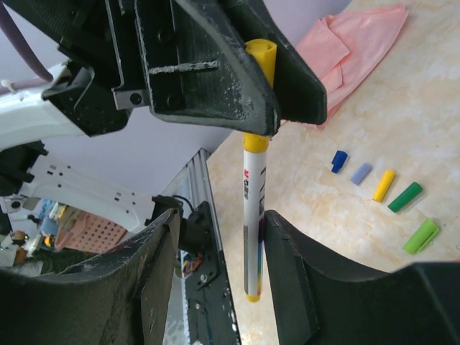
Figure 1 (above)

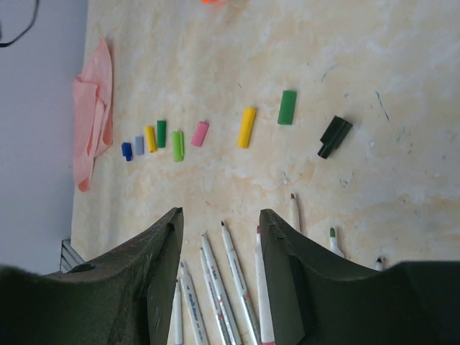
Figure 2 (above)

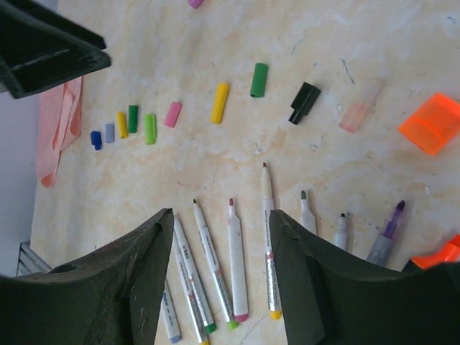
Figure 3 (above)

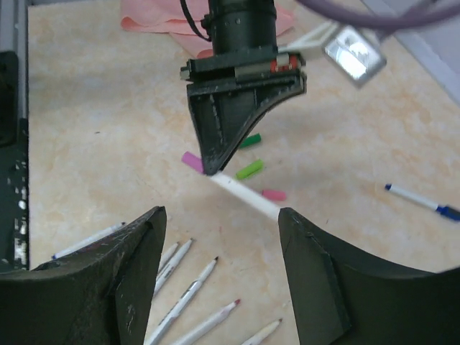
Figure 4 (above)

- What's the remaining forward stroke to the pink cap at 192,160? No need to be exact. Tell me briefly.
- Approximately 12cm.
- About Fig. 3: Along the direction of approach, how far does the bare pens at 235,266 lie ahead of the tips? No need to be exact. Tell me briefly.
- About 2cm, forward only.
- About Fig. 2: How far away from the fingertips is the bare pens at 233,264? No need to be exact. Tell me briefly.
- 16cm from the fingertips.
